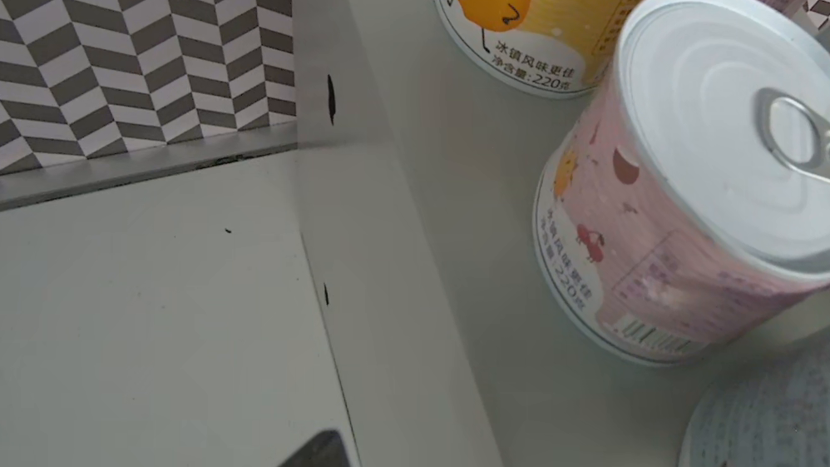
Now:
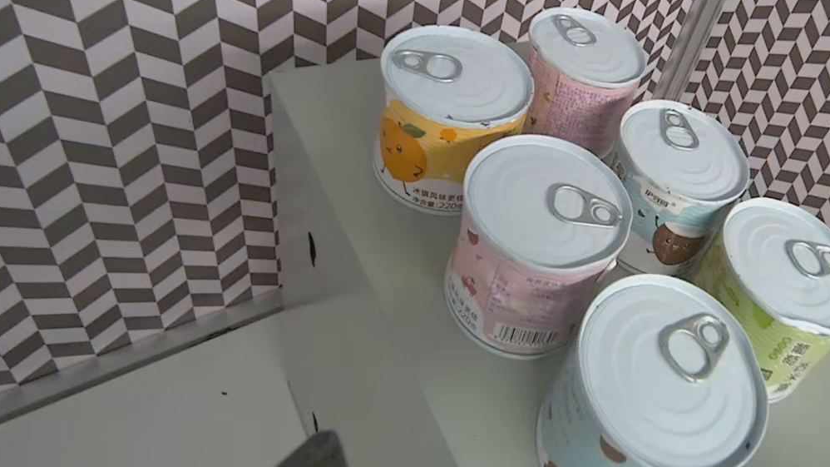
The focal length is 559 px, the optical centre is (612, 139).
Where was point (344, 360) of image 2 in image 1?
[363, 260]
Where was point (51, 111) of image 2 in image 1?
out of view
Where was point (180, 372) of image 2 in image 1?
[181, 195]
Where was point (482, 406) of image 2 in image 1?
[582, 443]
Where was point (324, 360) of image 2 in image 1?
[339, 241]
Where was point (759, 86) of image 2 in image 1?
out of view
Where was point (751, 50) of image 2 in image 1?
out of view
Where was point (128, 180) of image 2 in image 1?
out of view
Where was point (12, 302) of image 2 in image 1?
out of view
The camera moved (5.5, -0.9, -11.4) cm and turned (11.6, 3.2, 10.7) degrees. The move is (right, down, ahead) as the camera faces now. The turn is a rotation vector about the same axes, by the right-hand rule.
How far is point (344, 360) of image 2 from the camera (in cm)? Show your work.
Match in image 1: (363, 260)
Lens distortion: small, but non-square pixels can throw off triangulation
Estimated depth ~ 32.1 cm
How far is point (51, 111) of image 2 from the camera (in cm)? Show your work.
Match in image 1: out of view, so can't triangulate
Estimated depth ~ 37.0 cm
